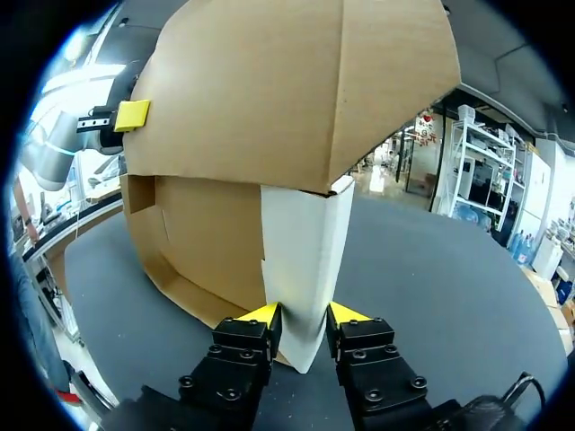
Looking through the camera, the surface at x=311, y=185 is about 0.061 metres away.
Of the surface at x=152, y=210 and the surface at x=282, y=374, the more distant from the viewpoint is the surface at x=152, y=210.
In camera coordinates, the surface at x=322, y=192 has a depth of 0.061 metres.
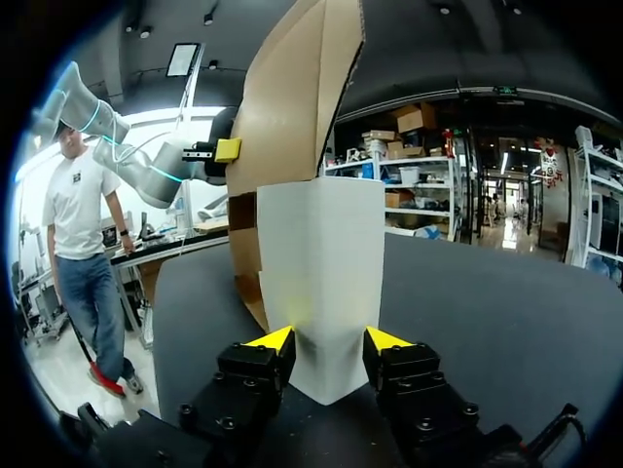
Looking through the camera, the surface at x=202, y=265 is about 0.445 metres away.
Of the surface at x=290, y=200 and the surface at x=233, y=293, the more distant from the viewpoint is the surface at x=233, y=293.
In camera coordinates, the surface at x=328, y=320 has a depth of 0.091 metres.
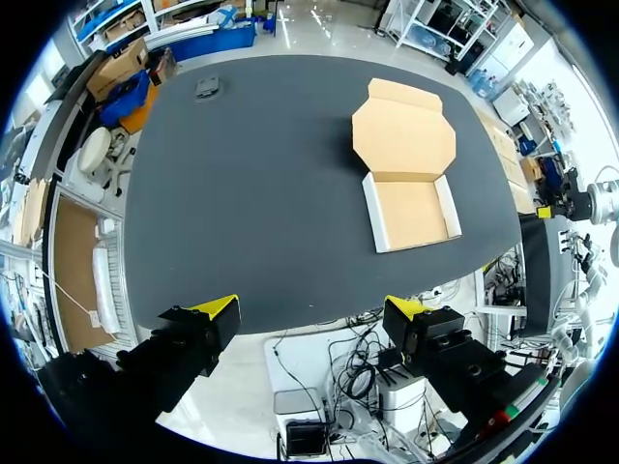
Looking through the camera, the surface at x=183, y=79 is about 0.390 metres away.
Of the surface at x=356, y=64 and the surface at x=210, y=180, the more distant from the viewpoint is the surface at x=356, y=64.
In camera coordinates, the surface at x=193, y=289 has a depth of 0.295 metres.
